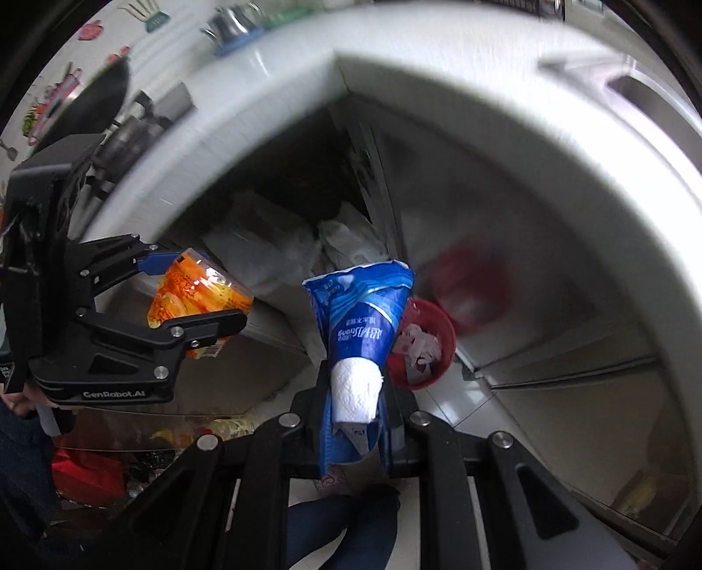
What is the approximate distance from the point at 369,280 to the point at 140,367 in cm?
13.8

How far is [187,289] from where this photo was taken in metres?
0.145

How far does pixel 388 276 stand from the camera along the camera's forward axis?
129 mm

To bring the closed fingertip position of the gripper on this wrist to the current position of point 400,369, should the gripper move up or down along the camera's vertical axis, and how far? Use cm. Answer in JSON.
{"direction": "down", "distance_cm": 16.1}

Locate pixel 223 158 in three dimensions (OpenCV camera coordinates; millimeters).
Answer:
(-117, -129, 201)

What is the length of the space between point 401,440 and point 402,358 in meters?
0.684

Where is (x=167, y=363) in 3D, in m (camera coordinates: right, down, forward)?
(-0.102, 0.036, 0.121)

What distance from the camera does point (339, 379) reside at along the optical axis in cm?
9.8

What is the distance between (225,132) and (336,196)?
0.364 m

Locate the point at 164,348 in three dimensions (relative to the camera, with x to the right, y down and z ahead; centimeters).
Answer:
(-10.3, 2.7, 11.9)

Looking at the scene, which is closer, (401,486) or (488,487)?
(488,487)

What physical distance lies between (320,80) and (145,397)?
278 mm

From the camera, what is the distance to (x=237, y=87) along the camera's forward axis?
216 mm

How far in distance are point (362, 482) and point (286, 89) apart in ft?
3.101

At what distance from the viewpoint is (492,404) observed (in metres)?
0.711

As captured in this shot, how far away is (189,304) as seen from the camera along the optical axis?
149mm

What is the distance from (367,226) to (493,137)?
0.504 metres

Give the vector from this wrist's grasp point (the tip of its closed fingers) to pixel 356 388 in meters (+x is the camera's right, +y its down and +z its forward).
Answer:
(0.001, -0.004, -0.035)

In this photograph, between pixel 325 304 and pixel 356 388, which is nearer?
pixel 356 388

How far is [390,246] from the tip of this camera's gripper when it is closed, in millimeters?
480

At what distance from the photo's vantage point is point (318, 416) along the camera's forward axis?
0.079 metres

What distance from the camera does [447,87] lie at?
0.114 metres

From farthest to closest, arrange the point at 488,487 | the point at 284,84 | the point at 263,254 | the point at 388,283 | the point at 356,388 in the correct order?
the point at 263,254 → the point at 284,84 → the point at 388,283 → the point at 356,388 → the point at 488,487

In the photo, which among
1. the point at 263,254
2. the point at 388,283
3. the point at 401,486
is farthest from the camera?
the point at 401,486

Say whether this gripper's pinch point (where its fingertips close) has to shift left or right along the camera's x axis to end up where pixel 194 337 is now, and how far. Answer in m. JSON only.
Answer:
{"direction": "left", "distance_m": 0.084}

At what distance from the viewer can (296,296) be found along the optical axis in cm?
60.7

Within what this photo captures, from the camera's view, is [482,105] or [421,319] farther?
[421,319]
